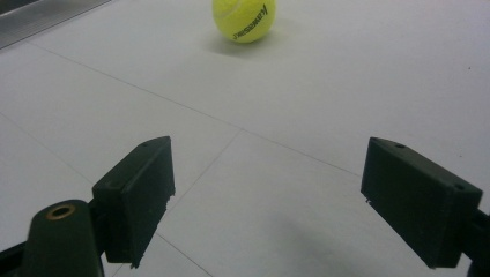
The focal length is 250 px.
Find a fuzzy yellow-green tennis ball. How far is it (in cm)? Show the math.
Location: (244, 16)
Edge pixels: (215, 21), (273, 21)
Apparent span = 273 - 215 = 58 px
Physical span ~ 5.9 cm
Depth = focal length * physical span / apparent span = 250 * 5.9 / 58 = 25.4 cm
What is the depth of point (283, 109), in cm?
20.4
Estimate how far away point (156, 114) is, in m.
0.216
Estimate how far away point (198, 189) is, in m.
0.161
